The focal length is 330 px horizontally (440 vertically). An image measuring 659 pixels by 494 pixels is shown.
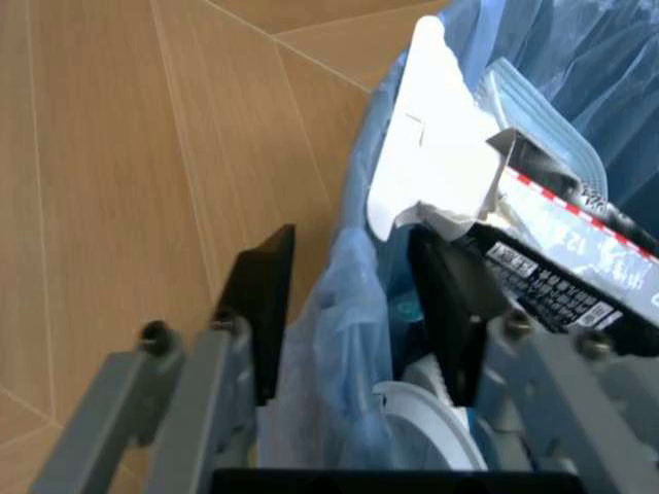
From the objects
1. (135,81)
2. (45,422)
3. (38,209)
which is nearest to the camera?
(45,422)

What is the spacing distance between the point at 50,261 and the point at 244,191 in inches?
7.55

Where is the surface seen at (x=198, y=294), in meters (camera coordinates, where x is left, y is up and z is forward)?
(0.127, -0.033, 0.329)

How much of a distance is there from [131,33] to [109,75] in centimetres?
5.8

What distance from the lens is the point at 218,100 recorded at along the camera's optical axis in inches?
16.02

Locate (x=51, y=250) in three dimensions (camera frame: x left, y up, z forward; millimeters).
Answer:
(270, -1, 324)

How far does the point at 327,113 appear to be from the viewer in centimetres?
42.2

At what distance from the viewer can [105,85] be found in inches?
15.46

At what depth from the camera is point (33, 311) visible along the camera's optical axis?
304 mm

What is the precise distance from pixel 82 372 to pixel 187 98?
24.9 centimetres

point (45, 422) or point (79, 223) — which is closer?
point (45, 422)

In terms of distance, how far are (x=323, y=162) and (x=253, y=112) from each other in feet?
0.324

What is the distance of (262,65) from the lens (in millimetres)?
434

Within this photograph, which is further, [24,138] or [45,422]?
[24,138]

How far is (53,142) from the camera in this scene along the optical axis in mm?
362

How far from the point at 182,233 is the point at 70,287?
107 millimetres

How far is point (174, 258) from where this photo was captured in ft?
1.106

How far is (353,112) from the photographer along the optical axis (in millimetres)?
428

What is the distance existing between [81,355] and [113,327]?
0.097 feet

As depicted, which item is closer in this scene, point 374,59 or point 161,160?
point 161,160

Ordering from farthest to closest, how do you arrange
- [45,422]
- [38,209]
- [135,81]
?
[135,81] → [38,209] → [45,422]

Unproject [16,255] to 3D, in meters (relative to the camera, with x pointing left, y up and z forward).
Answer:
(0.299, -0.004, 0.319)

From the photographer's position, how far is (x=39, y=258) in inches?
12.62
